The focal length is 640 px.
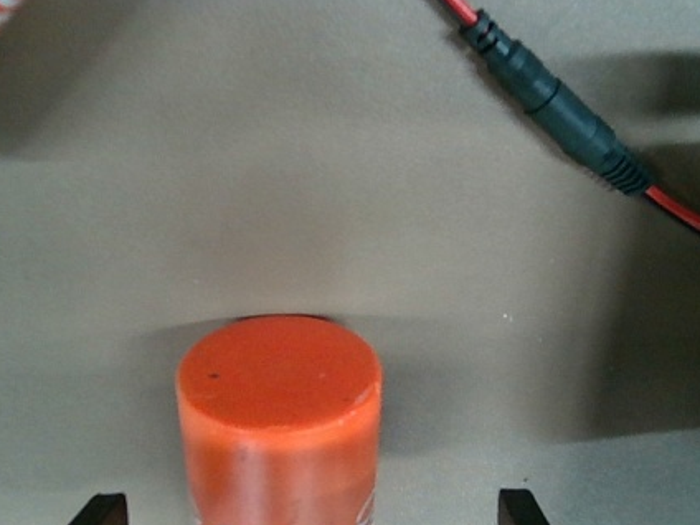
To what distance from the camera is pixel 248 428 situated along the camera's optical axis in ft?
0.424

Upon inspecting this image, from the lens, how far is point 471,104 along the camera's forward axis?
0.146 m

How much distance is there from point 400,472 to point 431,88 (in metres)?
0.115

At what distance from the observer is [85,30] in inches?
5.06

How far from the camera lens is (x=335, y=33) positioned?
0.445 ft

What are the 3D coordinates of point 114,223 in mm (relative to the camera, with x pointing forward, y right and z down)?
(148, -54, -9)

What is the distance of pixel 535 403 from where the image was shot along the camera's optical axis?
0.189 meters

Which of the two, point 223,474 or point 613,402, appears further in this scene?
point 613,402

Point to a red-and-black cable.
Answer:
(552, 109)

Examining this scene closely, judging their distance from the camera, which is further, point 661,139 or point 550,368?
point 550,368

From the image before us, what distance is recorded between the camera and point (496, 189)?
15.7 cm

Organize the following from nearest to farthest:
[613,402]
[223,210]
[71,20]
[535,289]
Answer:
1. [71,20]
2. [223,210]
3. [535,289]
4. [613,402]

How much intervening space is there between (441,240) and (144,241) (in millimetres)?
72

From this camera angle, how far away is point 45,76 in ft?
0.431

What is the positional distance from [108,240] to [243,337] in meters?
0.039

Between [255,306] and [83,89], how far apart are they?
64 millimetres

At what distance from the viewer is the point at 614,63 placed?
146 millimetres

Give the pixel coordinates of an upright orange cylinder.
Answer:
(279, 489)

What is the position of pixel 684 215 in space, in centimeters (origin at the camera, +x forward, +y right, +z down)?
(16.0, 8.4, -1.2)
